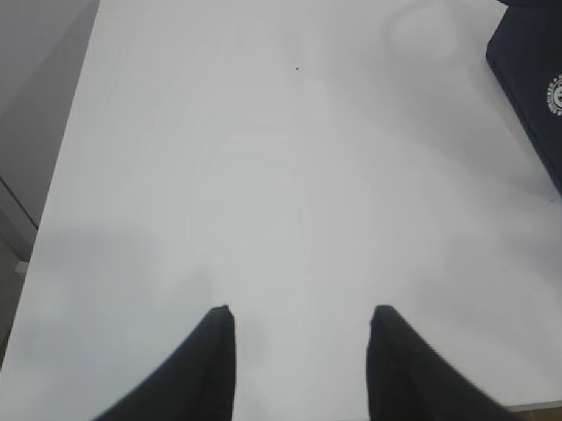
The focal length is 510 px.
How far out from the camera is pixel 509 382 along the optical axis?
13.55 inches

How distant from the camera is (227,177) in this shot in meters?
0.470

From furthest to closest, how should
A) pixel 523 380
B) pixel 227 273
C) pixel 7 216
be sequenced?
pixel 7 216
pixel 227 273
pixel 523 380

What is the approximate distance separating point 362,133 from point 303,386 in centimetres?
25.5

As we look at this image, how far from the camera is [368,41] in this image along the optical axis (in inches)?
23.12

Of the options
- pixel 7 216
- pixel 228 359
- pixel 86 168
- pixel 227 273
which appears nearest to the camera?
pixel 228 359

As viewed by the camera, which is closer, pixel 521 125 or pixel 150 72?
pixel 521 125

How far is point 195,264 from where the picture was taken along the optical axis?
1.356ft

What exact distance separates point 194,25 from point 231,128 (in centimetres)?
19.3

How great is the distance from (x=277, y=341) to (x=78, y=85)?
0.372 m

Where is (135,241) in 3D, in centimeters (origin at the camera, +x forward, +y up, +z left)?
(43.0, -2.6, 12.2)

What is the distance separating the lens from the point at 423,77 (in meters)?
0.544

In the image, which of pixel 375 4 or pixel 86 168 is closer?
pixel 86 168

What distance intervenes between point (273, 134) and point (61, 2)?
0.396 m

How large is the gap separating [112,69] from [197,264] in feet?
0.946

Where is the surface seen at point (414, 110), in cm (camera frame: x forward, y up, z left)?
(51.3, 10.2, -13.5)

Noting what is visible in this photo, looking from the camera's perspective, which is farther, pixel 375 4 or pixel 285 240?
pixel 375 4

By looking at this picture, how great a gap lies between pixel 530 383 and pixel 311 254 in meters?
0.179

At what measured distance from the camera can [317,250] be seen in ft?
1.364

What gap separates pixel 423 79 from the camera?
0.541 meters

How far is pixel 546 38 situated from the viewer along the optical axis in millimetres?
436

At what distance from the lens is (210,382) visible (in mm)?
92

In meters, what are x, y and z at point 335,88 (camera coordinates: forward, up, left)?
(0.540, 0.131, -0.058)
